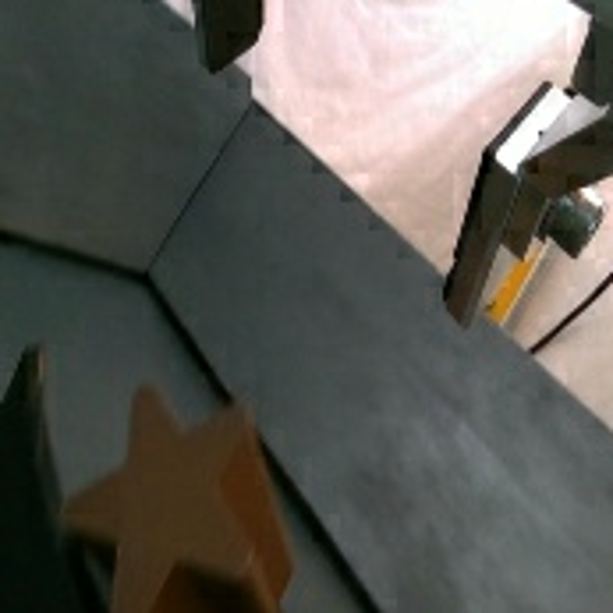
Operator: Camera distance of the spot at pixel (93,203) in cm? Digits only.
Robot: 43.4
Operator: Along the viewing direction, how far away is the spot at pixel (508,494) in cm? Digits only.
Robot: 37.7
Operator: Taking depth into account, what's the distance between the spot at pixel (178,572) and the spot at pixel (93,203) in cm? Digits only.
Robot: 34.1
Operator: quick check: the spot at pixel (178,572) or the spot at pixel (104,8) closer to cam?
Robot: spot at pixel (178,572)
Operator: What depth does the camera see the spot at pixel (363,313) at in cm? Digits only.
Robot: 45.8
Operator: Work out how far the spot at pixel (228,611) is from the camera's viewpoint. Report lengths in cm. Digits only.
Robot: 16.2
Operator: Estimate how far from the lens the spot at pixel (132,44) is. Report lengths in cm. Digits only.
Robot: 47.5
